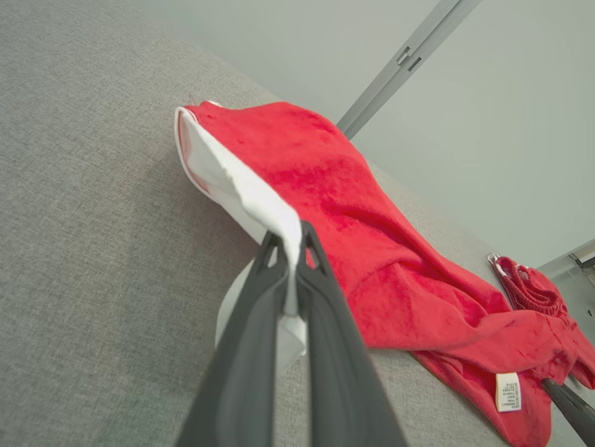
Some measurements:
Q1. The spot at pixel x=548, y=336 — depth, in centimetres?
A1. 29.0 cm

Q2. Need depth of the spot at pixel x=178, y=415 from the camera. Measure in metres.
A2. 0.134 m

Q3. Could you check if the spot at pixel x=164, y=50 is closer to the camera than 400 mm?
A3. Yes

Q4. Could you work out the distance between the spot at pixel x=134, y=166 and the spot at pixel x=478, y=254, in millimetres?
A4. 502 mm

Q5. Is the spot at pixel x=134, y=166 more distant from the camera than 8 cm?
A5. Yes

